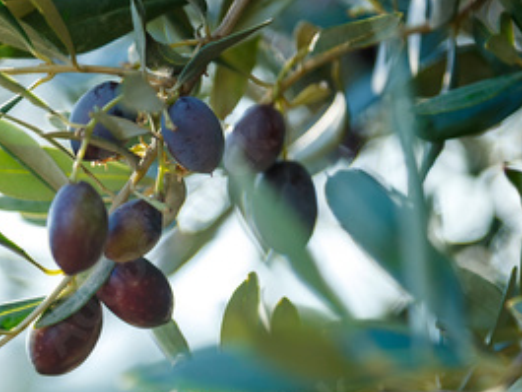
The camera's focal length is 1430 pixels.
The direct distance between the narrow green leaf @ column 101, row 12 and the dark purple olive @ column 77, row 227 works out to 0.072 meters.
Comparing how far the dark purple olive @ column 77, row 227 and the narrow green leaf @ column 101, row 12 are from the camera, the farther is the narrow green leaf.
The Euclidean distance from pixel column 129, row 302 to the cluster of olives @ column 117, row 227 measures 0.018 meters.
The distance from the camera to the cluster of olives @ column 117, row 227 is 0.298 meters.
Relative to the camera, pixel column 422, row 282 sits at a depth of 0.254 meters.
The depth of pixel column 129, row 302 is 0.307 meters.
The estimated depth of pixel column 65, row 343 from the camera is 0.311 meters.
